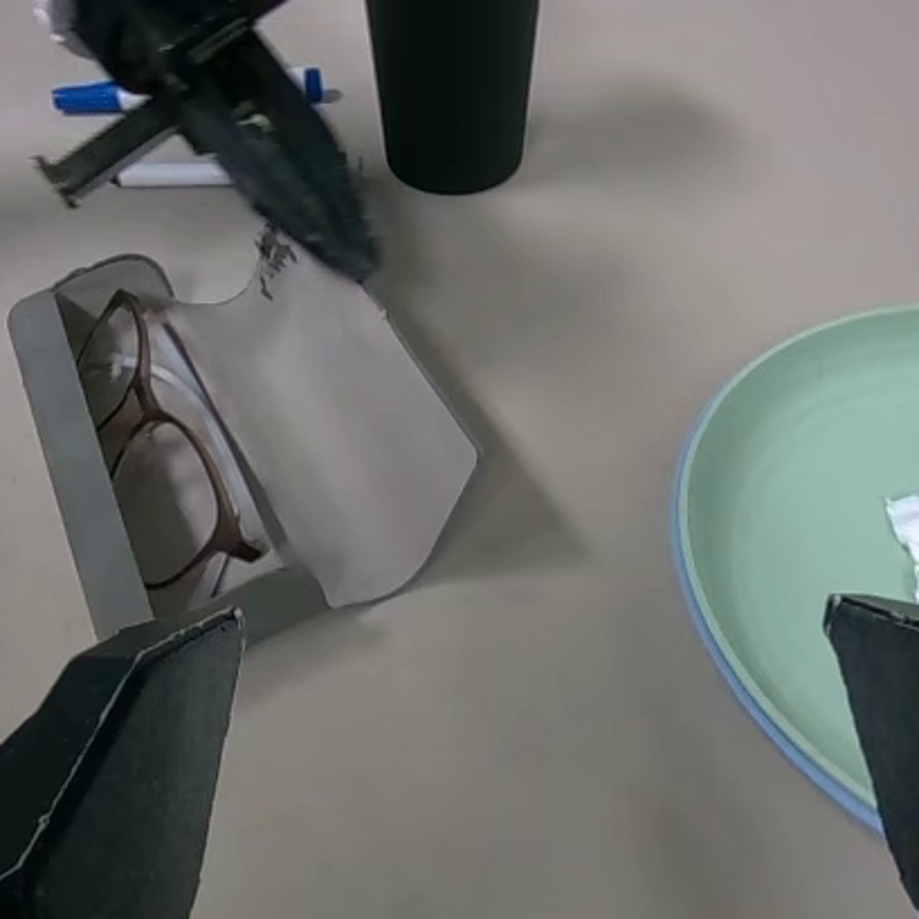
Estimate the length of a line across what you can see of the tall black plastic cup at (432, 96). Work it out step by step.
Physical size ≈ 6.0 cm
Edge pixels: (380, 96), (526, 96)
Apparent size = 526 - 380 = 146 px
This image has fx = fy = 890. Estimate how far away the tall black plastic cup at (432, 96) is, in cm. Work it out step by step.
Distance from the camera = focal length * physical size / apparent size = 890 * 6.0 / 146 = 36.6 cm
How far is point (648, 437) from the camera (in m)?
0.301
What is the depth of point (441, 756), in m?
0.237
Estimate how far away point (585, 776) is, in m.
0.231
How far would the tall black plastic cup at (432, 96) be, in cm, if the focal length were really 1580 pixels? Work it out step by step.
Distance from the camera = focal length * physical size / apparent size = 1580 * 6.0 / 146 = 64.9 cm
